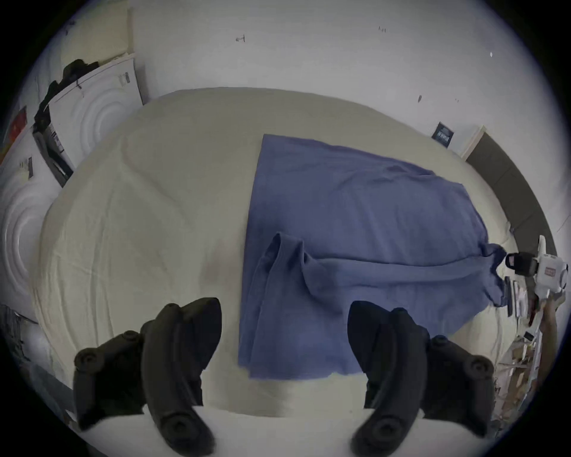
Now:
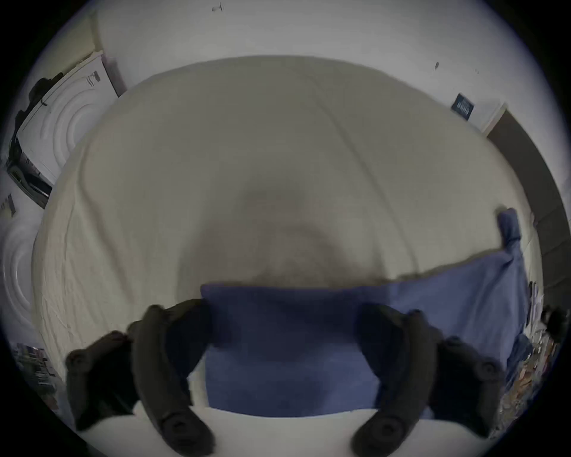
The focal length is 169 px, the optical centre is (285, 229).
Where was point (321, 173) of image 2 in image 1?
[316, 176]
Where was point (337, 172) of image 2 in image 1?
[325, 176]
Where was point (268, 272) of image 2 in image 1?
[290, 215]
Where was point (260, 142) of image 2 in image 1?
[282, 157]
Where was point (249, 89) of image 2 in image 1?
[270, 122]
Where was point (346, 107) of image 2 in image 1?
[334, 141]
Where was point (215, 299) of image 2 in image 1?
[260, 227]
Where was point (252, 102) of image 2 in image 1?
[274, 133]
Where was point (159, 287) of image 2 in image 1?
[222, 222]
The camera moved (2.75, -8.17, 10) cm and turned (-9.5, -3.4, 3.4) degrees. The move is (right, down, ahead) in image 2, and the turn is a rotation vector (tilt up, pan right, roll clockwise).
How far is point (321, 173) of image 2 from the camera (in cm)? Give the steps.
Same point in image 1: (316, 176)
Lens distortion: small
With the camera's turn undone = (316, 176) rotated by (9.5, 3.4, -3.4) degrees = (325, 140)
Disparity in y = 140 - 173 = -33 px
Pixels from centre = 140 - 229 = -89 px
Depth = (focal length * move down - pixels from centre * move ahead) / disparity = (169 * (-8.17) - (-89) * 10) / (-33) = (-1380.73 - (-890)) / (-33) = -490.73 / (-33) = 14.9 cm
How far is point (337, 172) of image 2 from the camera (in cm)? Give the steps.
Same point in image 1: (325, 176)
Lens distortion: small
With the camera's turn undone = (325, 176) rotated by (9.5, 3.4, -3.4) degrees = (335, 139)
Disparity in y = 139 - 172 = -33 px
Pixels from centre = 139 - 229 = -90 px
Depth = (focal length * move down - pixels from centre * move ahead) / disparity = (169 * (-8.17) - (-90) * 10) / (-33) = (-1380.73 - (-900)) / (-33) = -480.73 / (-33) = 14.6 cm
